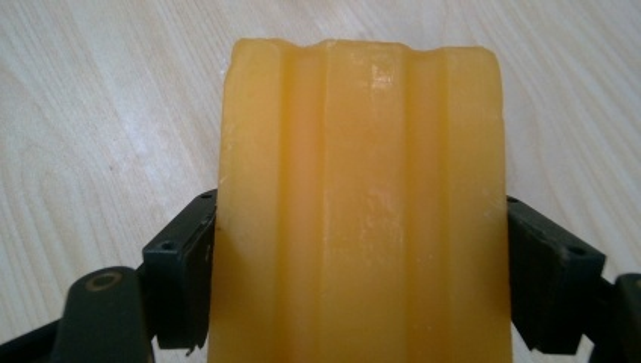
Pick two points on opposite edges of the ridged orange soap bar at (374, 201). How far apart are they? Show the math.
Real size: about 6.7 cm
Edge pixels: (216, 201), (505, 201)
Size in pixels = 505 - 216 = 289 px
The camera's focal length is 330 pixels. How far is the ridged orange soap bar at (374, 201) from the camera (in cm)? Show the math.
Depth = focal length * real size / size in pixels = 330 * 6.7 / 289 = 7.7 cm
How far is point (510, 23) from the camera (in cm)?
15.2
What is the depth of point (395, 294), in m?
0.071
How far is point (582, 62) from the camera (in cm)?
15.2
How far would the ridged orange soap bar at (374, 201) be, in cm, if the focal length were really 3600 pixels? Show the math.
Depth = focal length * real size / size in pixels = 3600 * 6.7 / 289 = 83.5 cm
